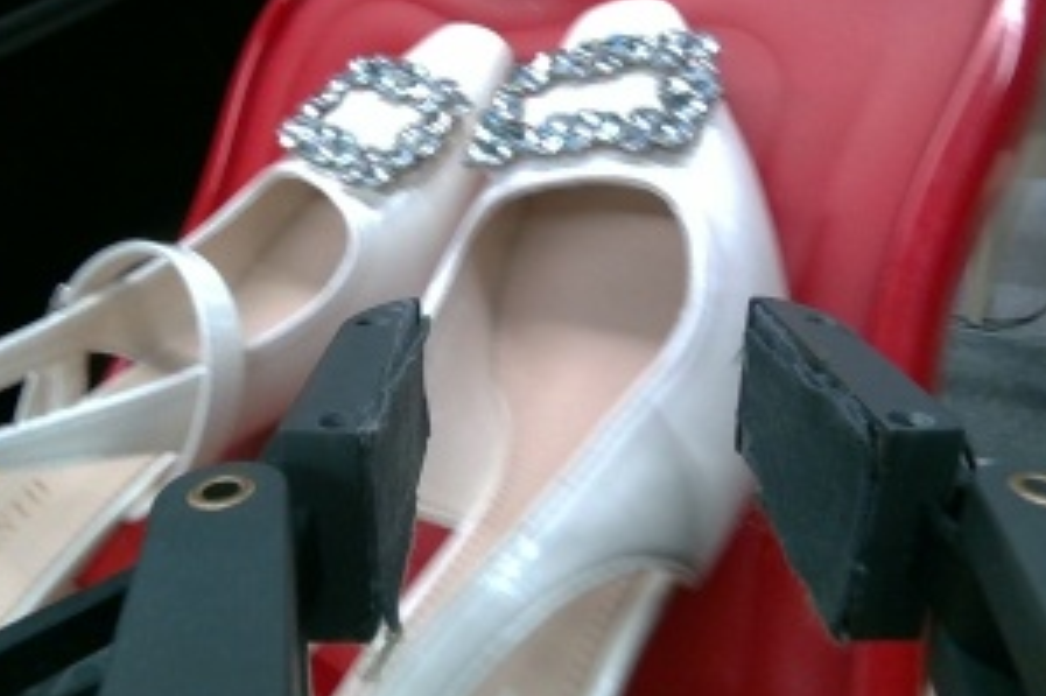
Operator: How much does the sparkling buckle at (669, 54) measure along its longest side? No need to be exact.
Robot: 6 centimeters
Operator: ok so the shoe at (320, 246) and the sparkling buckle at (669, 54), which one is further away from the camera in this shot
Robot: the shoe
